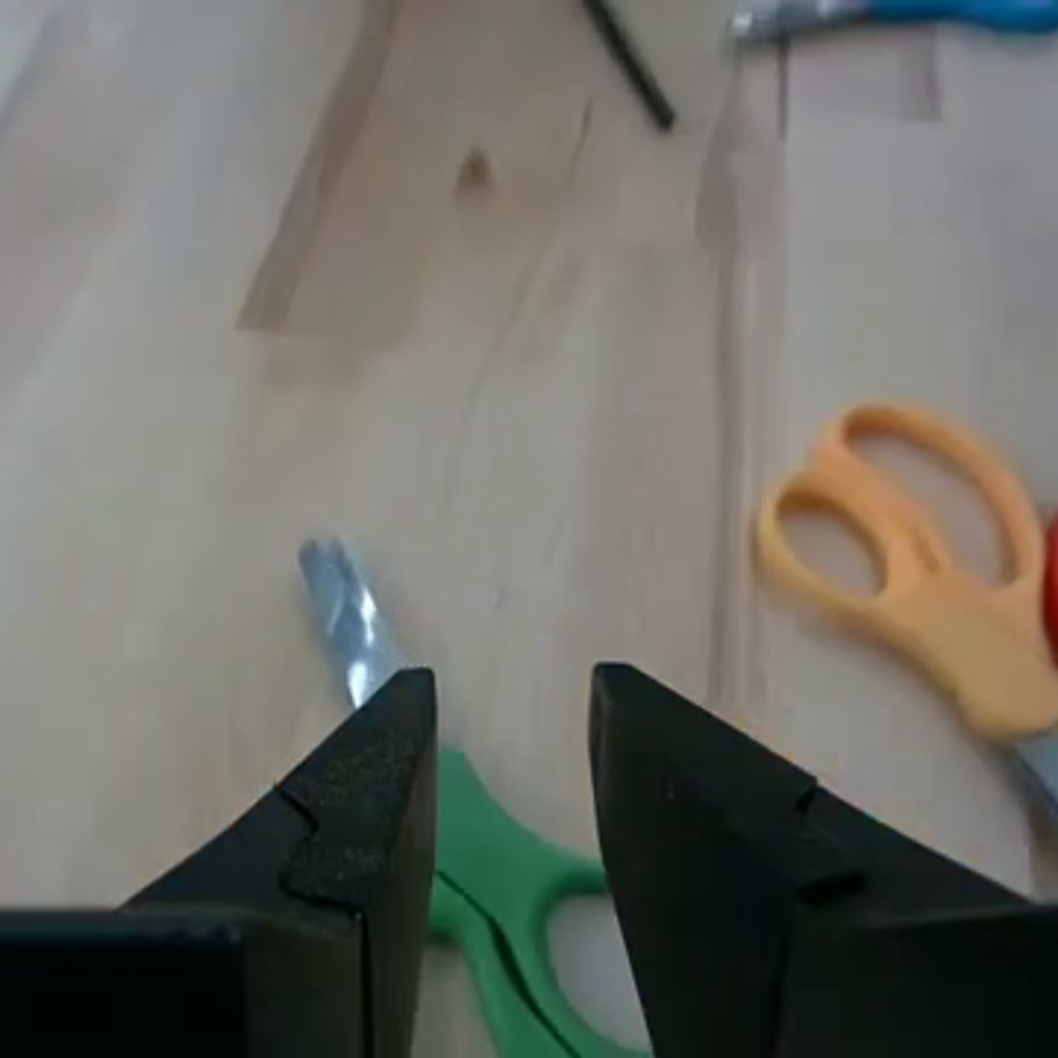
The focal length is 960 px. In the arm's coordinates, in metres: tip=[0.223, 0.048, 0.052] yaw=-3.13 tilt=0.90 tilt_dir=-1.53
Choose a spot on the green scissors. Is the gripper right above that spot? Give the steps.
Green scissors: pixel (504, 880)
Where the gripper would land: (499, 844)
Gap right in the image ≈ 0.000 m
Gap up in the image ≈ -0.006 m
Image right, in the arm's axes = (cos(yaw), sin(yaw)) = (cos(-3.13), sin(-3.13)) = (-1.000, -0.012)
Image up, in the arm's axes = (-sin(yaw), cos(yaw)) = (0.012, -1.000)
Move = gap right × image right + gap up × image up = 0.000 × (-1.000, -0.012) + (-0.006) × (0.012, -1.000) = (0.000, 0.006) m
Target = tip + move = (0.223, 0.048) + (0.000, 0.006) = (0.223, 0.054) m
Length of the move = √(0.000² + 0.006²) = 0.006 m
Lined up (within 0.02 m)? 0.006 < 0.02, so yes
